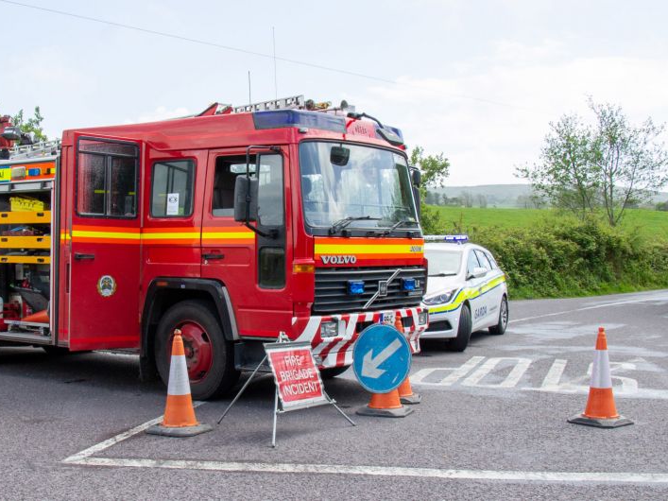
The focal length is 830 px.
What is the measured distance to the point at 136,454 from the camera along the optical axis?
6246 millimetres

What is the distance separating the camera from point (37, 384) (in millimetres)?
9627

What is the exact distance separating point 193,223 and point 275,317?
4.75 ft

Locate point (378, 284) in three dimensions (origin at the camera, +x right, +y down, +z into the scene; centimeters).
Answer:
(45, 34, 838)

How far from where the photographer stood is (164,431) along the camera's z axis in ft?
22.4

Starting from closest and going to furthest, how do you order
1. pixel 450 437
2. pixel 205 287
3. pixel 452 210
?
1. pixel 450 437
2. pixel 205 287
3. pixel 452 210

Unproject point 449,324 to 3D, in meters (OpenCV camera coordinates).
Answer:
(1.70, 1.09, 12.28)

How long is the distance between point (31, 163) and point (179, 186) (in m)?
2.01

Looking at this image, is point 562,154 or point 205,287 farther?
point 562,154

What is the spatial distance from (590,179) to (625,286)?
1115cm

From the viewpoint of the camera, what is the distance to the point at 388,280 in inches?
334

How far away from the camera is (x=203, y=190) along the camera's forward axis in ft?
27.7

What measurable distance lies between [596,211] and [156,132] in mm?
39077

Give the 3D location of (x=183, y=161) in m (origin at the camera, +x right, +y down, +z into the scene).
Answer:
(-1.57, -0.94, 8.65)

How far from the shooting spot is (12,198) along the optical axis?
984cm

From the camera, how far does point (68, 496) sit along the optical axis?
16.9 ft

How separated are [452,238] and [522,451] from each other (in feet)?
27.1

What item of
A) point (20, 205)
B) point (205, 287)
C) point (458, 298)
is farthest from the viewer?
point (458, 298)

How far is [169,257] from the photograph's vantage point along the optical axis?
8662mm

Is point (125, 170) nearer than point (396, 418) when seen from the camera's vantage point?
No

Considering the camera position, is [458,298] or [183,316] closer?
[183,316]

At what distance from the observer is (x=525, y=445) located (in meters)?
6.59

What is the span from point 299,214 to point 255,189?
47 cm
